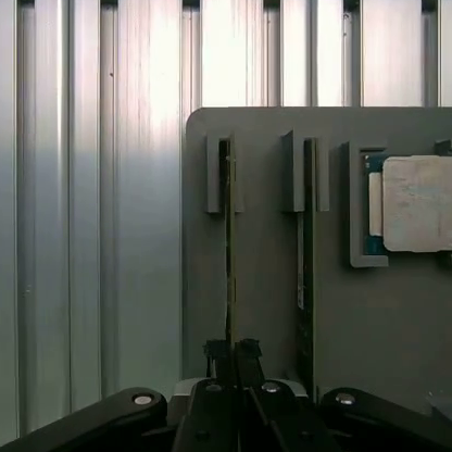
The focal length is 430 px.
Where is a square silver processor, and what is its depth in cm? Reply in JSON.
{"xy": [426, 189], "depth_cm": 19.1}
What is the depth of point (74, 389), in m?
0.207
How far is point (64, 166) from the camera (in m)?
0.207
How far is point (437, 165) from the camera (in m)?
0.191
